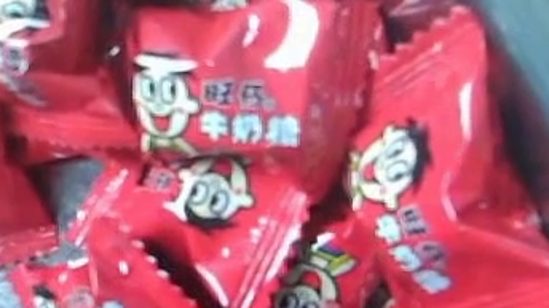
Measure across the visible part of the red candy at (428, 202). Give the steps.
Physical span: about 2.0 cm
Edge pixels: (369, 226), (508, 170)
Span in pixels = sqrt((508 - 369)^2 + (226 - 170)^2) = 150 px
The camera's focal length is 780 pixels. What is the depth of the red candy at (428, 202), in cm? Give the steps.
Distance from the camera = focal length * physical span / span in pixels = 780 * 2.0 / 150 = 10.4 cm
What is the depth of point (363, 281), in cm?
12.2
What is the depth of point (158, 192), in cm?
12.5
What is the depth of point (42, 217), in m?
0.146
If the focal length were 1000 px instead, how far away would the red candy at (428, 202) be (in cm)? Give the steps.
Distance from the camera = focal length * physical span / span in pixels = 1000 * 2.0 / 150 = 13.3 cm
